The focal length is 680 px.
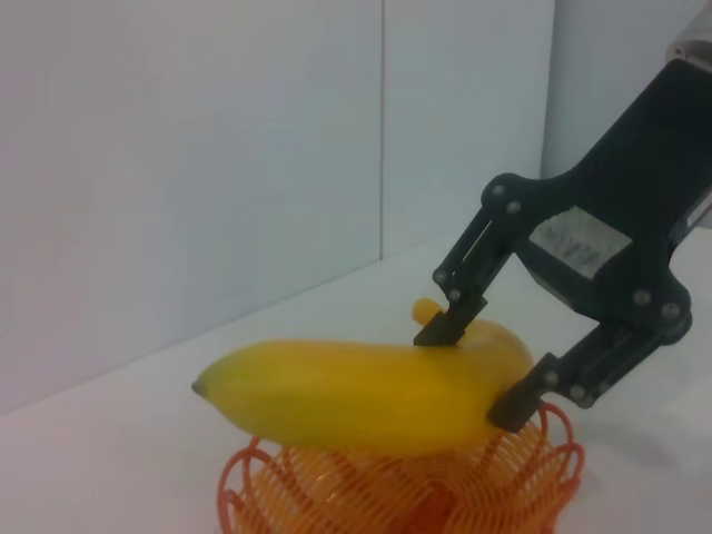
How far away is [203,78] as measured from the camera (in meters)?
0.470

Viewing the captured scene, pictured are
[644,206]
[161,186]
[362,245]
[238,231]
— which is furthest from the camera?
[362,245]

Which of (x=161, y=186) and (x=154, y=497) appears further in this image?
(x=161, y=186)

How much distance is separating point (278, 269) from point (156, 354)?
13.0 centimetres

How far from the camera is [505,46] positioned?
793mm

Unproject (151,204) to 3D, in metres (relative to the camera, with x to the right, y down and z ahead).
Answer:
(-0.133, -0.045, 0.461)

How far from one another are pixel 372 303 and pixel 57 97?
298 millimetres

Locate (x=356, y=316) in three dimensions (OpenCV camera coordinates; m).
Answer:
(0.007, 0.038, 0.557)

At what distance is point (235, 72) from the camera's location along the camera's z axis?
49.1 cm

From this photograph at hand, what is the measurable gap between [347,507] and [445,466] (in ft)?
0.188

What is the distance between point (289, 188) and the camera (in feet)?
1.847

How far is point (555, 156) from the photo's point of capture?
3.088 feet

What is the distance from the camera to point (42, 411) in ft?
1.382

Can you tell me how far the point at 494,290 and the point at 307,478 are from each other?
341 millimetres

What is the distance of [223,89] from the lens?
0.485m

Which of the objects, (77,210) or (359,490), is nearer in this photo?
(359,490)

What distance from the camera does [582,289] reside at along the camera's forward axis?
229 millimetres

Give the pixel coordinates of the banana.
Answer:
(357, 395)

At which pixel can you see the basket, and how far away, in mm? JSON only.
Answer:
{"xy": [388, 496], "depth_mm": 319}
